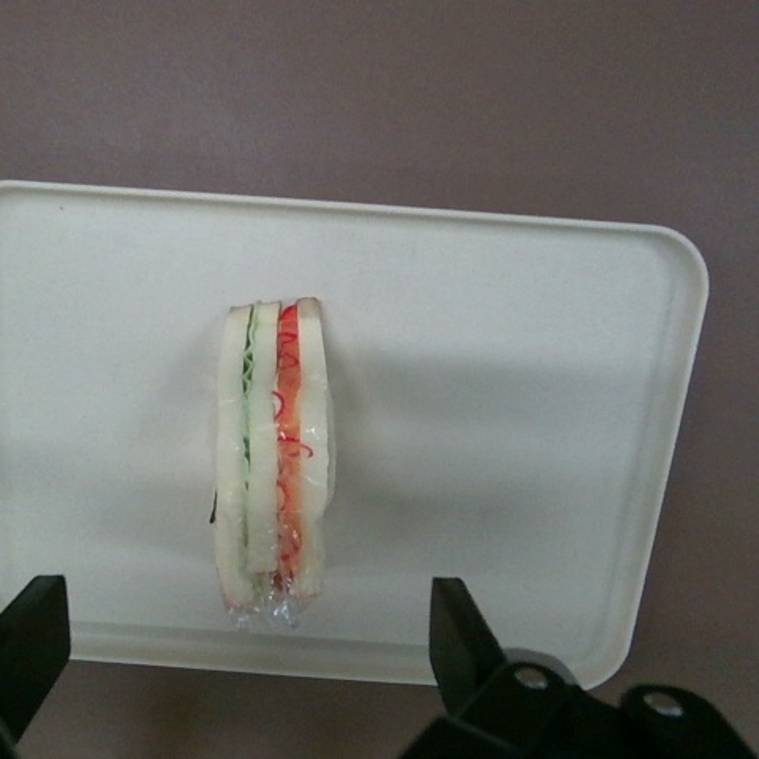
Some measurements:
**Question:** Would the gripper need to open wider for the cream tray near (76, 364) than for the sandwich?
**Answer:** Yes.

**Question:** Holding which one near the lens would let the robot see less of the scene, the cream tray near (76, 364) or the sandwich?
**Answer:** The cream tray.

